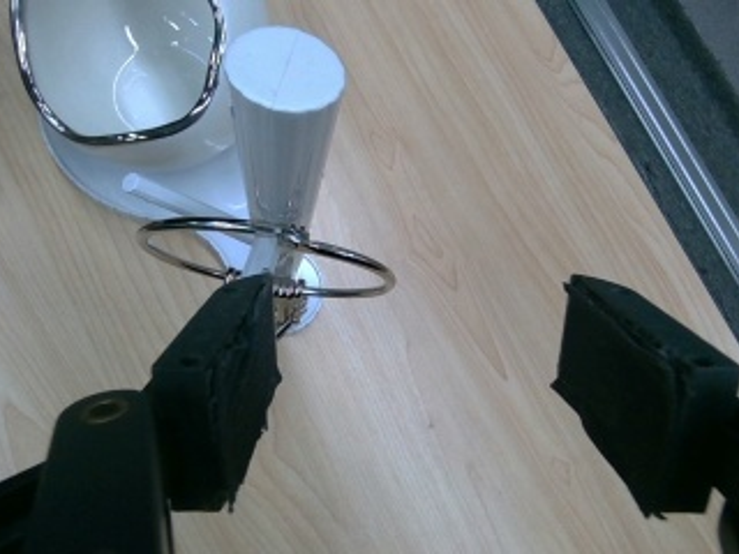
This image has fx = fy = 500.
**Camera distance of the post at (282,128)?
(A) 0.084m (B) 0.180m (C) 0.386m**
A

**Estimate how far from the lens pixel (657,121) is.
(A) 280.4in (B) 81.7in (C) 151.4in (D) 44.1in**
D

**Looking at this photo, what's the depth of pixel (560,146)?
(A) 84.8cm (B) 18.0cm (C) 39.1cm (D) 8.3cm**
C

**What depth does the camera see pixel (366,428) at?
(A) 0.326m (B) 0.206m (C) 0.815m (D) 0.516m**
A

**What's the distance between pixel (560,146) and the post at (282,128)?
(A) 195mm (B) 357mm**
B

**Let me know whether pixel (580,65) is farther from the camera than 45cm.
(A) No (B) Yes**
B

